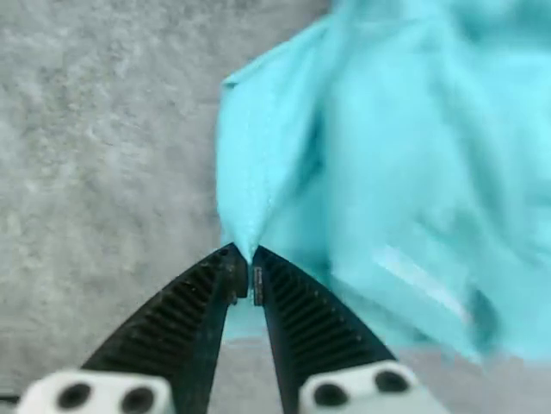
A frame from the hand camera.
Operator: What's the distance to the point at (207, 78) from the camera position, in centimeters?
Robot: 12.4 centimeters.
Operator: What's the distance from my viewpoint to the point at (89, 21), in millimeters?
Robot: 116 millimeters.
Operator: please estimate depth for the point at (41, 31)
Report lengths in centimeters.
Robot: 11.7 centimeters.
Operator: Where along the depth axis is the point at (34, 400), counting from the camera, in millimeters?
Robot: 69 millimeters.
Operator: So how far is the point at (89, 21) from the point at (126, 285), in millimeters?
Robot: 100 millimeters.
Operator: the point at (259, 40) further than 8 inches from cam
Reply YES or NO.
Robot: NO.
